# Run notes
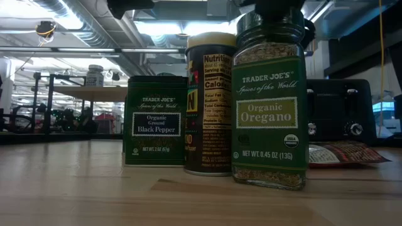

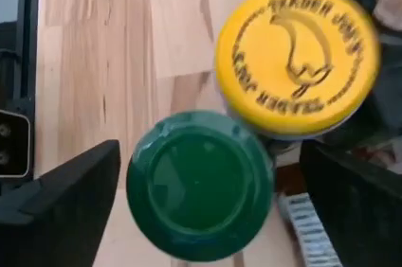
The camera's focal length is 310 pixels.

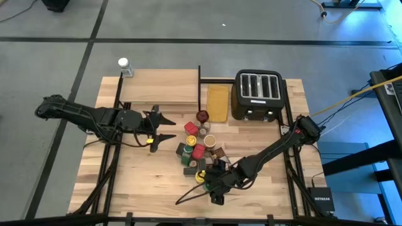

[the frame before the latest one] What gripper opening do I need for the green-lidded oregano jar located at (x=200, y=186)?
about 4.3 cm
